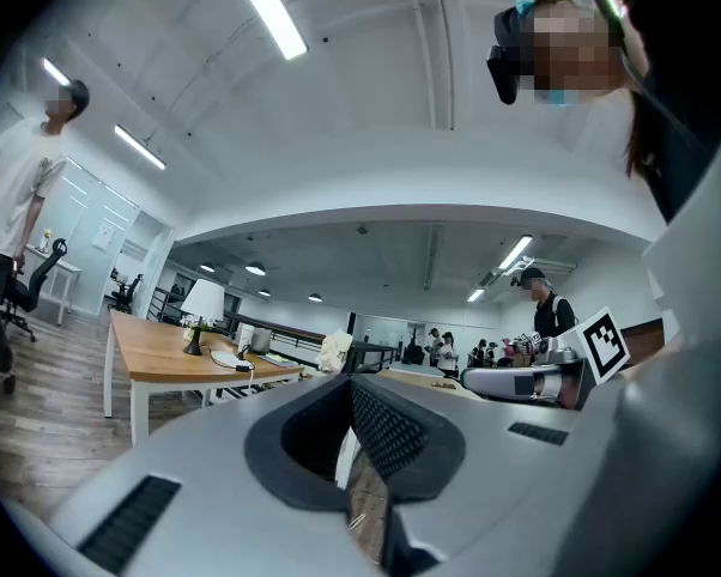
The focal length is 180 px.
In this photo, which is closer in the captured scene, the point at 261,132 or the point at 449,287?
the point at 261,132

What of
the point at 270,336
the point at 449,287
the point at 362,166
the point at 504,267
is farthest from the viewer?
the point at 449,287

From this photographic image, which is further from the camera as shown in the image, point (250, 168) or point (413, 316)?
point (413, 316)

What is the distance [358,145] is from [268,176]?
1.43 m

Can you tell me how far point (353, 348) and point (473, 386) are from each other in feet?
3.62

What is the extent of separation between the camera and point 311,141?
2.19 metres

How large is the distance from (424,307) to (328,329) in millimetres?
3338

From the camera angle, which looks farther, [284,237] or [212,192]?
[284,237]

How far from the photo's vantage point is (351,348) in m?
1.20

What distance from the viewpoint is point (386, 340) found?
6075 mm

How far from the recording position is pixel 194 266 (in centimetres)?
440.1

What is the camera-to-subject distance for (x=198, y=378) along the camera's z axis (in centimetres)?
47.4

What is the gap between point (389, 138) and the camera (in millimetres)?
1788

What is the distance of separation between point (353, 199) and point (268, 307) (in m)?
5.75

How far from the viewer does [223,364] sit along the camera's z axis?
0.66m

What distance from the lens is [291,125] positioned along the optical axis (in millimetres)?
1988

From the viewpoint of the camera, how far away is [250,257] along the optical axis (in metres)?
5.46

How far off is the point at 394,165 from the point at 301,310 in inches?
217.11

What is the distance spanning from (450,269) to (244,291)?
672.3cm

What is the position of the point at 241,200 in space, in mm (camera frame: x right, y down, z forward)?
(-1857, -1382, 2332)

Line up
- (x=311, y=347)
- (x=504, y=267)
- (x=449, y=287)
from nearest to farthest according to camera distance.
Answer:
(x=504, y=267) → (x=449, y=287) → (x=311, y=347)

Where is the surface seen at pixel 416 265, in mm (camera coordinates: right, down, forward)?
(1478, -617, 4666)

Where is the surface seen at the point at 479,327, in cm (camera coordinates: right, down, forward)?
(401.2, 131.8, 544.0)
